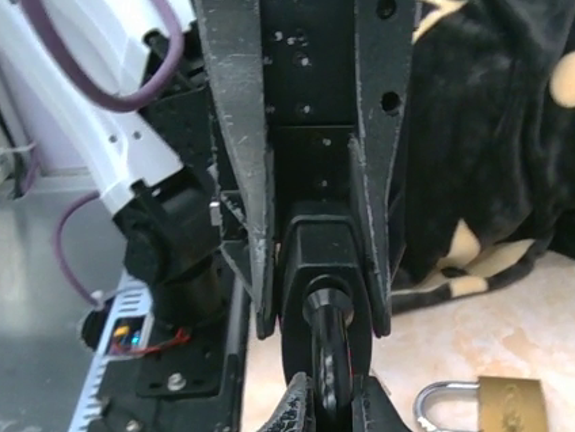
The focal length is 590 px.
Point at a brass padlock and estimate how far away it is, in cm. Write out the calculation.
Position in the image: (513, 404)
Endpoints: (413, 409), (547, 418)
Size in the image = sqrt((547 - 413)**2 + (418 - 409)**2) = 134 px
Real size ~ 10.2 cm
Depth = focal length * real size / size in the image = 590 * 10.2 / 134 = 44.9 cm
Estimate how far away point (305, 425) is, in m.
0.11
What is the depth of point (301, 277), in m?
0.16
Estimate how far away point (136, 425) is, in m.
0.46
